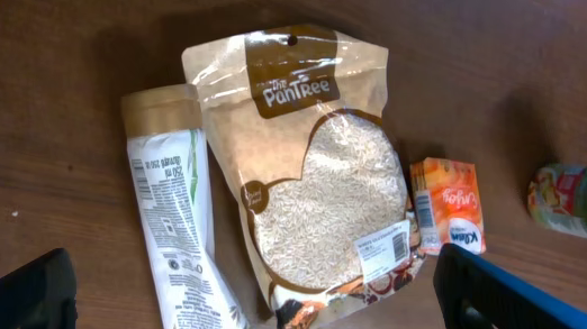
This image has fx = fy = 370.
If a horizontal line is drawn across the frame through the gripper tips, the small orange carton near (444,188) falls above it.
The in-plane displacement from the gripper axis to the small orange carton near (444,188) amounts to 15.3 centimetres right and 9.4 centimetres down.
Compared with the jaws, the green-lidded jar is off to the right.
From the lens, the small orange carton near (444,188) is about 29.6 centimetres away.
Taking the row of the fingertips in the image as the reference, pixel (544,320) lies below it.
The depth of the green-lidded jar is 32.5 centimetres.
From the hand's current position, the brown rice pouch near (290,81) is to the right.
